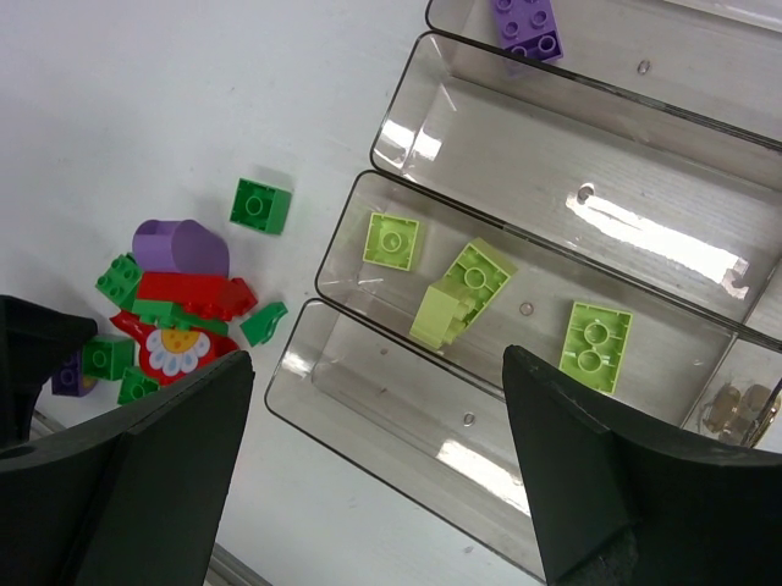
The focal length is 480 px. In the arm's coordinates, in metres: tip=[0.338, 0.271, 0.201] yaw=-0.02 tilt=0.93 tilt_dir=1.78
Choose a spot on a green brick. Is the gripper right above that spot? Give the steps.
Green brick: pixel (599, 330)
Spot straight below the gripper: (450, 334)
Offset right in the image: about 0.080 m
Offset up in the image: about 0.002 m
Image right, in the arm's axes = (cos(yaw), sin(yaw)) = (cos(-0.02), sin(-0.02)) = (1.000, -0.020)
Image up, in the arm's axes = (-sin(yaw), cos(yaw)) = (0.020, 1.000)
Move = offset right * image right + offset up * image up = 0.080 * (1.000, -0.020) + 0.002 * (0.020, 1.000) = (0.080, 0.000) m
New position = tip + move = (0.338, 0.271) + (0.080, 0.000) = (0.418, 0.271) m
Length of the move = sqrt(0.080^2 + 0.000^2) = 0.080 m
Lined up (within 0.02 m)? 0.080 >= 0.02, so no
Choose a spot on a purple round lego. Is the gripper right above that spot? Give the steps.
Purple round lego: pixel (166, 247)
Spot straight below the gripper: (450, 334)
Offset right in the image: about -0.179 m
Offset up in the image: about 0.055 m
Image right, in the arm's axes = (cos(yaw), sin(yaw)) = (cos(-0.02), sin(-0.02)) = (1.000, -0.020)
Image up, in the arm's axes = (-sin(yaw), cos(yaw)) = (0.020, 1.000)
Move = offset right * image right + offset up * image up = -0.179 * (1.000, -0.020) + 0.055 * (0.020, 1.000) = (-0.178, 0.059) m
New position = tip + move = (0.338, 0.271) + (-0.178, 0.059) = (0.160, 0.330) m
Length of the move = sqrt((-0.178)^2 + 0.059^2) = 0.188 m
Lined up (within 0.02 m)? 0.188 >= 0.02, so no
